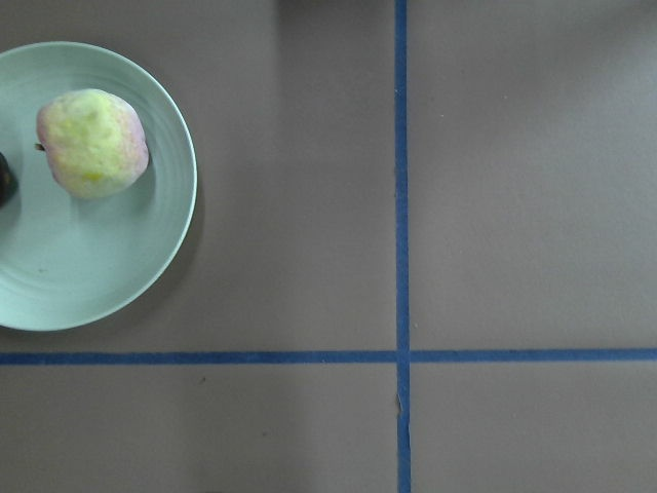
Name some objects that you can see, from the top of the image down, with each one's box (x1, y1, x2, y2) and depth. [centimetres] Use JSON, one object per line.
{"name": "light green plate", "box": [0, 42, 197, 331], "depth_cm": 38.3}
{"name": "yellow and pink apple", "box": [37, 88, 149, 199], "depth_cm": 32.4}
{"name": "dark round object", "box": [0, 153, 17, 206], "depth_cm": 38.5}

